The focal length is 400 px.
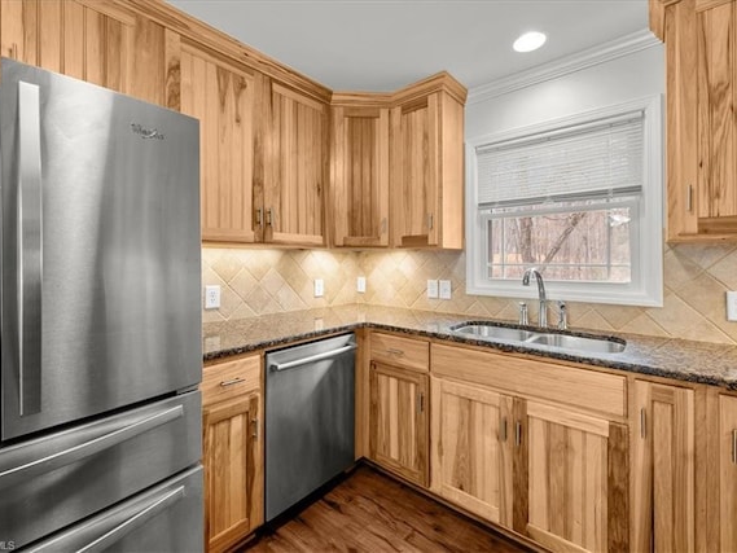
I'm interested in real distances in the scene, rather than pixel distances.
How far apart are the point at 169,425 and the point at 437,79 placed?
2.19 metres

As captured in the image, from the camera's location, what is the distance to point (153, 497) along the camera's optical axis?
1258mm

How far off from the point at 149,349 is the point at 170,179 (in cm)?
53

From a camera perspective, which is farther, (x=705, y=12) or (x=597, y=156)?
(x=597, y=156)

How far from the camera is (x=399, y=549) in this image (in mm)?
1797

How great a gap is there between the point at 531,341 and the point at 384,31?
1.74m

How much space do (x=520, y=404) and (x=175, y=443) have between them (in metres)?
1.36

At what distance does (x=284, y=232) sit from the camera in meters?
2.28

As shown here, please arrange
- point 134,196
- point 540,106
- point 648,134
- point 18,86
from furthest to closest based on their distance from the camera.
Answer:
point 540,106, point 648,134, point 134,196, point 18,86

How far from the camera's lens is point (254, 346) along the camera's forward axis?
1.76 meters

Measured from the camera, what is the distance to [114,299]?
3.69ft

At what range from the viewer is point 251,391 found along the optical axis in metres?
1.77

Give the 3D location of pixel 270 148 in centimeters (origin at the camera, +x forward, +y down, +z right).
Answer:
(219, -70, -54)

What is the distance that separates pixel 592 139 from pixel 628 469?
1.58 m

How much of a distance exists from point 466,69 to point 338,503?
2.49 m

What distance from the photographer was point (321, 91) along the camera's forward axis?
247cm

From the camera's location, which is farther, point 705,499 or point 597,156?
point 597,156

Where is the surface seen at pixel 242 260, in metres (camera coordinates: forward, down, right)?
(2.41, -0.09, -0.76)

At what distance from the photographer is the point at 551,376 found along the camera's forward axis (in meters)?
1.62

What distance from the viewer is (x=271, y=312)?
2.57m

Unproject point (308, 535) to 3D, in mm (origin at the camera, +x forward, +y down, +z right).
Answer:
(1887, 1229, -282)

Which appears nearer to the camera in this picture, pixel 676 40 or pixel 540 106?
pixel 676 40

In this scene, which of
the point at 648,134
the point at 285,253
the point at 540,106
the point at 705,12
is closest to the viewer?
the point at 705,12
